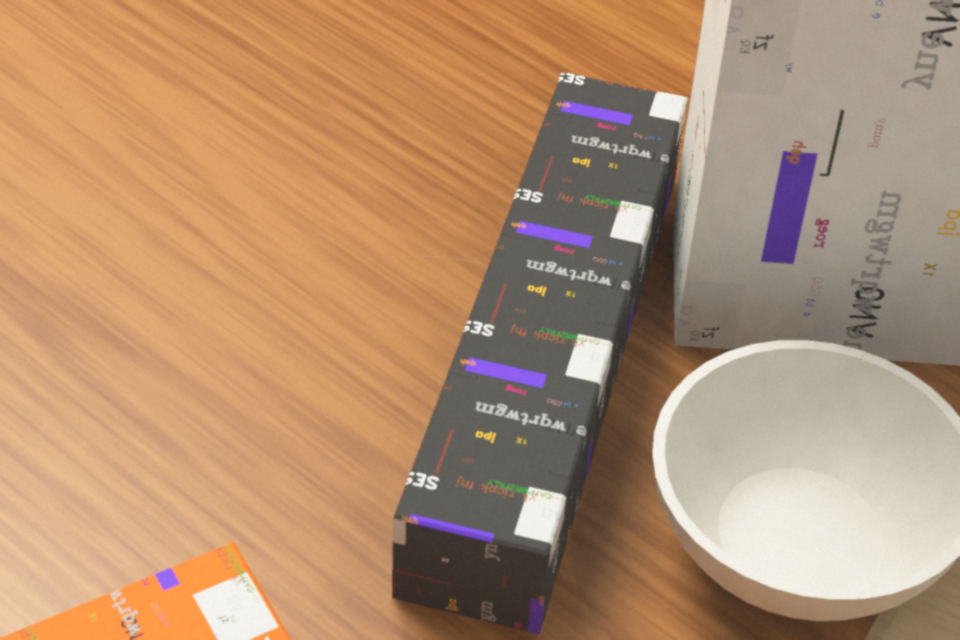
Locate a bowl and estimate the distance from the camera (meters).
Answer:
(811, 478), 0.553 meters

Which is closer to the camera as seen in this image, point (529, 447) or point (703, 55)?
point (529, 447)

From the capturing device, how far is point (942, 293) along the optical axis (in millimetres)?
568

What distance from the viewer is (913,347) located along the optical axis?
0.58m

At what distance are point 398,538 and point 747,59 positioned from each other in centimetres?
15.2

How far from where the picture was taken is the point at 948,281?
564 millimetres

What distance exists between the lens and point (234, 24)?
2.254 ft

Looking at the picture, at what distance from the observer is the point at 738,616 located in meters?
0.53

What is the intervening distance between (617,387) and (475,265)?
64mm

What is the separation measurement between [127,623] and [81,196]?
0.20 m

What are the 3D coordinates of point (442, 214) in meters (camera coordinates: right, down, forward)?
(-0.012, -0.033, 0.626)

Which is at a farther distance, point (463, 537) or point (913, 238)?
point (913, 238)

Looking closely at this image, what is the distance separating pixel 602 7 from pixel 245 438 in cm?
22.9

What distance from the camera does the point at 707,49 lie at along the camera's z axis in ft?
1.81

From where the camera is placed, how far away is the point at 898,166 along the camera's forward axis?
1.752 ft

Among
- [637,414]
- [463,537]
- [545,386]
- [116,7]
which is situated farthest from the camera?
[116,7]

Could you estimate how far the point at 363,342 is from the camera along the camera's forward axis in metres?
0.59

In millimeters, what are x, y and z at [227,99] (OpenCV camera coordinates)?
(-84, -73, 660)
